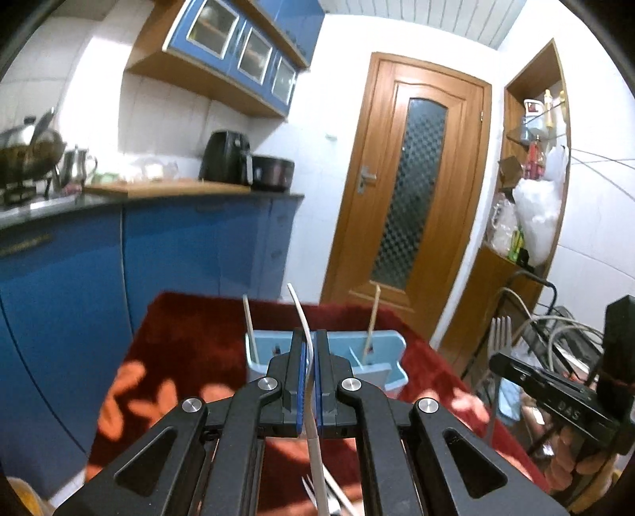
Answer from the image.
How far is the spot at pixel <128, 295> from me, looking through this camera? Around 547 millimeters.
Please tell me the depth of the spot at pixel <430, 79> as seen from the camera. Around 1099 millimeters.
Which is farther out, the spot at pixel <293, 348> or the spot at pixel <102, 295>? The spot at pixel <102, 295>.
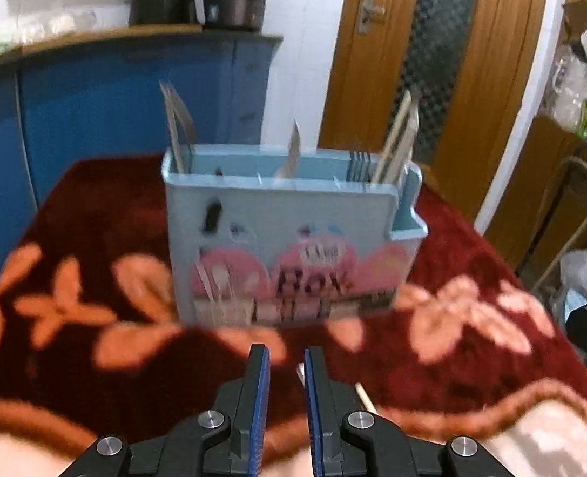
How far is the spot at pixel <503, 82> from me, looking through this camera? Around 1136 millimeters.
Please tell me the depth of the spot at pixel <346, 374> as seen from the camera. Around 214 millimeters.
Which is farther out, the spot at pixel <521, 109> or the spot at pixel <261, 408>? The spot at pixel <521, 109>.
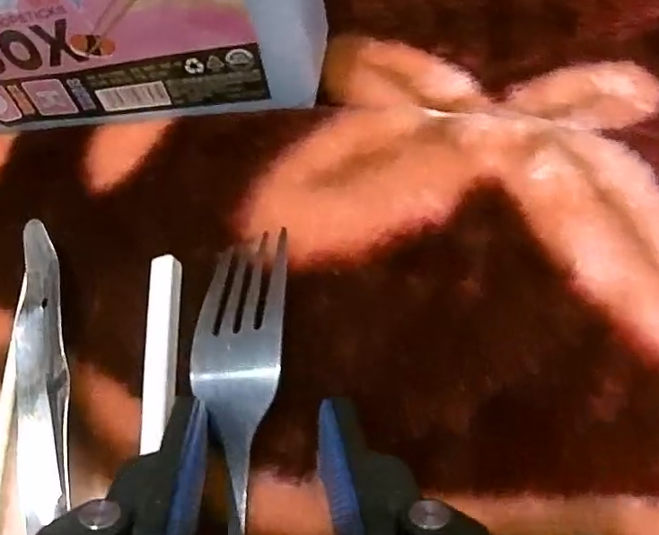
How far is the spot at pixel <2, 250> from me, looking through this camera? Around 158 millimeters.
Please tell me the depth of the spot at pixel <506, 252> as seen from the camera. Around 137 millimeters.
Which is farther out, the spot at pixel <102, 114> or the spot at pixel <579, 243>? The spot at pixel <102, 114>.
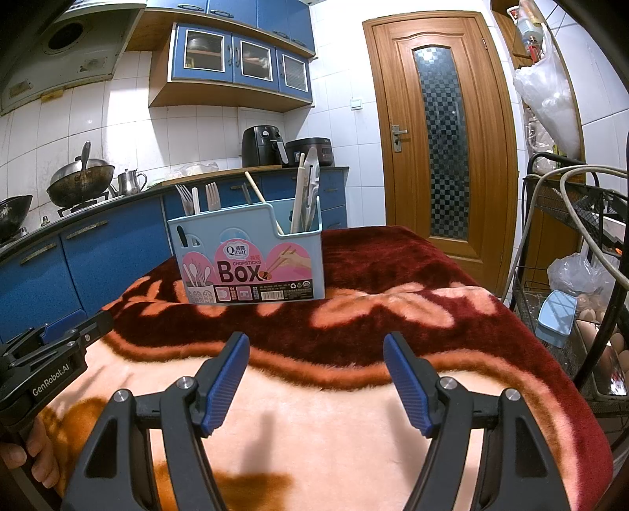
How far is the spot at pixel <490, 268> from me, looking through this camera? Around 1212 millimeters.
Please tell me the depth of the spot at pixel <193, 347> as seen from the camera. Around 202 millimeters.
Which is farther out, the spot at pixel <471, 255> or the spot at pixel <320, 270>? The spot at pixel <471, 255>.
